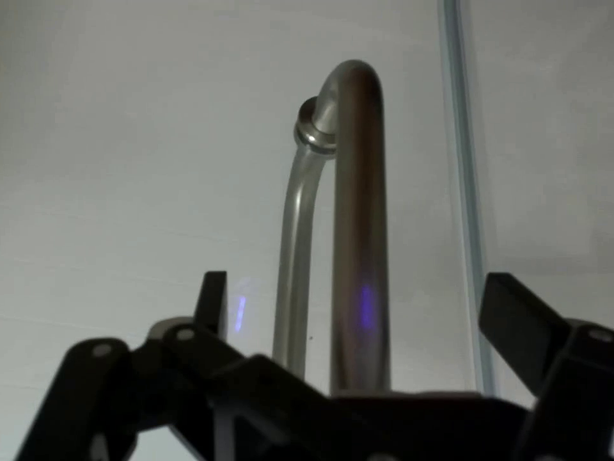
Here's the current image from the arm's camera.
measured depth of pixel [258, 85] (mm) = 995
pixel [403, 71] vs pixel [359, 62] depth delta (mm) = 877
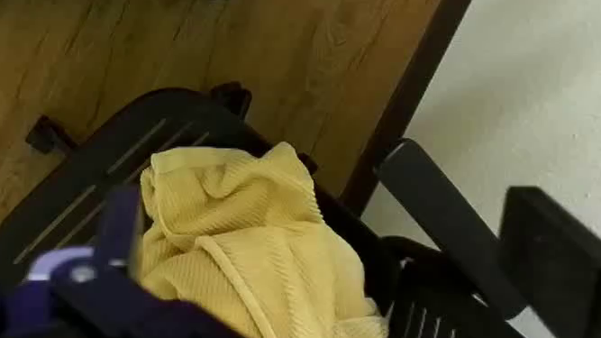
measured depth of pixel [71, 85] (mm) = 1321
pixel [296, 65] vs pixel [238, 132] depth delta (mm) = 602
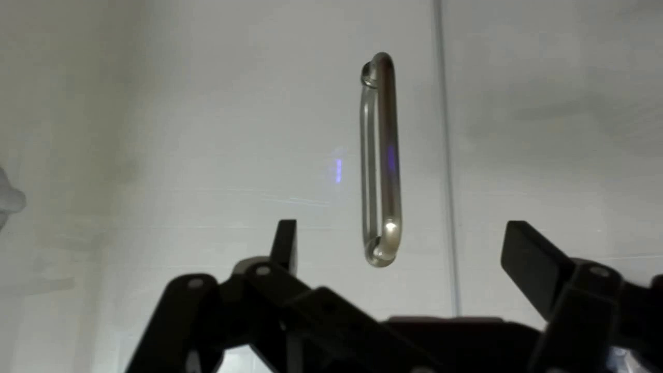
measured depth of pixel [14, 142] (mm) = 814
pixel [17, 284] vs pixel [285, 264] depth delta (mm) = 703
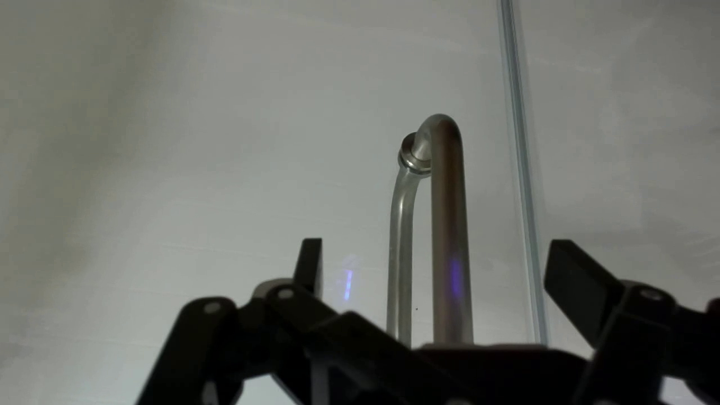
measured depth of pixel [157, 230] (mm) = 886
